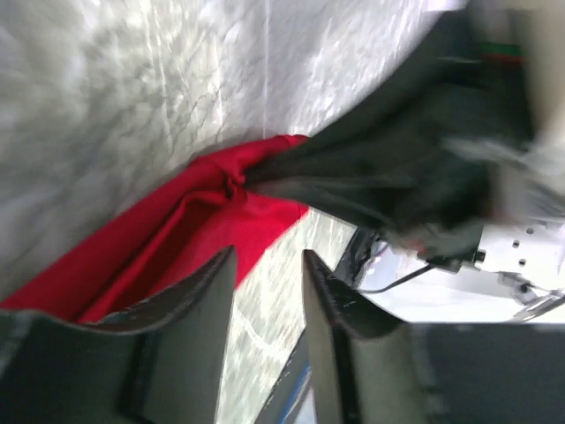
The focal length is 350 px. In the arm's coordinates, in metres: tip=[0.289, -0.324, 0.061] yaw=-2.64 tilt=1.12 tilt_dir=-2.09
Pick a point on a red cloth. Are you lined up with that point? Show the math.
Red cloth: at (203, 212)
Spot straight below the gripper: (204, 236)
Gap right in the picture ≈ 0.004 m
Gap up in the picture ≈ 0.011 m
Picture right, in the arm's axes = (cos(yaw), sin(yaw)) = (cos(-2.64), sin(-2.64)) = (-0.877, -0.481)
Picture up, in the arm's axes = (-sin(yaw), cos(yaw)) = (0.481, -0.877)
Move = gap right × picture right + gap up × picture up = 0.004 × (-0.877, -0.481) + 0.011 × (0.481, -0.877) = (0.002, -0.012) m
Goal = tip + move = (0.289, -0.324) + (0.002, -0.012) = (0.291, -0.336) m
Length of the move = √(0.002² + (-0.012)²) = 0.012 m
Lined up (within 0.02 m)? 0.012 < 0.02, so yes
